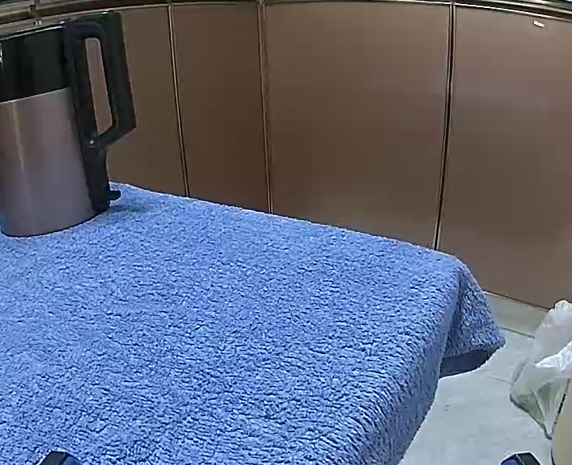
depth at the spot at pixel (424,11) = 921 mm
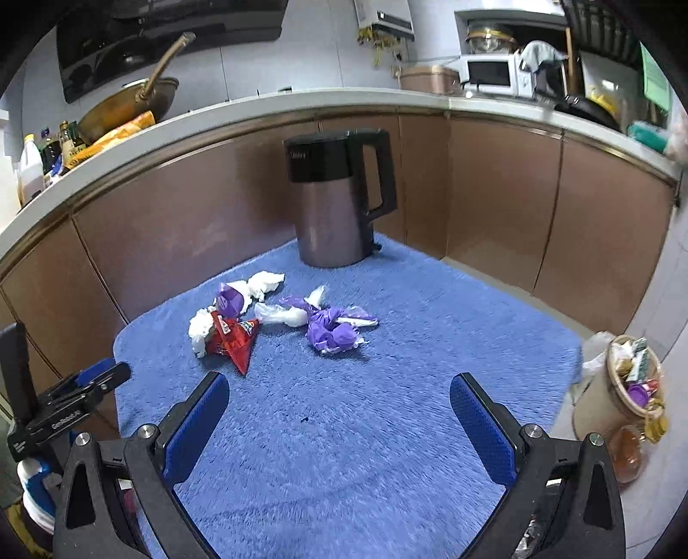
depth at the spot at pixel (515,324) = 318 mm
